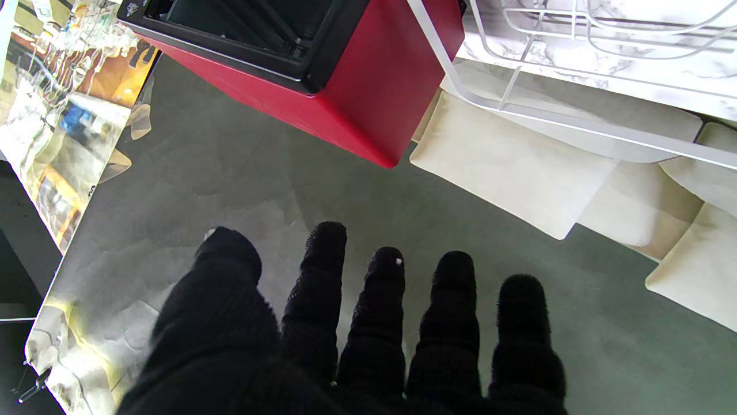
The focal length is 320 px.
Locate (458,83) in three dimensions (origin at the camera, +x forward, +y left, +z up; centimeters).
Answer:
(32.4, -9.9, 14.1)

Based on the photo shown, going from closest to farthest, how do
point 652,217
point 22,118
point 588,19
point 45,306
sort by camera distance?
point 588,19
point 652,217
point 45,306
point 22,118

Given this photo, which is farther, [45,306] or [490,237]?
[45,306]

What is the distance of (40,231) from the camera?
330.0 cm

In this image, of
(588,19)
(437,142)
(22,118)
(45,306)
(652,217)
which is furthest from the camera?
(22,118)

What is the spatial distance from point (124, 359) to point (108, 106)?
1.279 m

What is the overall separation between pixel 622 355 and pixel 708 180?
27.0 cm

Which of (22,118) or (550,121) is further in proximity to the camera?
(22,118)

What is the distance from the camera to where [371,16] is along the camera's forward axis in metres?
0.234

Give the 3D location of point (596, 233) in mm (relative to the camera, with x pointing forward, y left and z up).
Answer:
(490, -369, -20)

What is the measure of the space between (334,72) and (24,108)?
9.299 feet

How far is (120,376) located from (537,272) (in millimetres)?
994

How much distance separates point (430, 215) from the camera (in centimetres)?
59.4

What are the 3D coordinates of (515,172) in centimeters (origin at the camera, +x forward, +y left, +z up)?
(54.4, -26.6, 8.4)

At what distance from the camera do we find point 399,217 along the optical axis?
0.613 m

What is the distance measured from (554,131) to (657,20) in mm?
266

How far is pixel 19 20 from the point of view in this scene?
88.09 inches

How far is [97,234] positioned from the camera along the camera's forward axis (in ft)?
2.974

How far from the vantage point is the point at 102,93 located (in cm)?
154.2

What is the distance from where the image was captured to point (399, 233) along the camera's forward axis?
609 millimetres

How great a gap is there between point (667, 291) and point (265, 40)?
67.3 cm

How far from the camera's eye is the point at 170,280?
2.547ft
